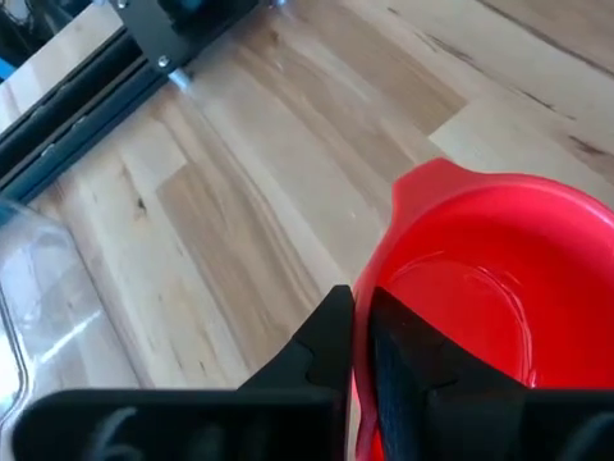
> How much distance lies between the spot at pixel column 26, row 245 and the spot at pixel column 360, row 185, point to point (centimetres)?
28.4 centimetres
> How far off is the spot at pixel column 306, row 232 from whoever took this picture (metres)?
0.253 metres
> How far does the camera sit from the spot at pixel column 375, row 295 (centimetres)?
9.7 centimetres
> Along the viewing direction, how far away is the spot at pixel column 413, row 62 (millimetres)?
269 millimetres
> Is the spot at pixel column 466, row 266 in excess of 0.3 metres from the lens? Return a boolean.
false
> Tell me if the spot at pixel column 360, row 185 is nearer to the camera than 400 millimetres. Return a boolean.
true
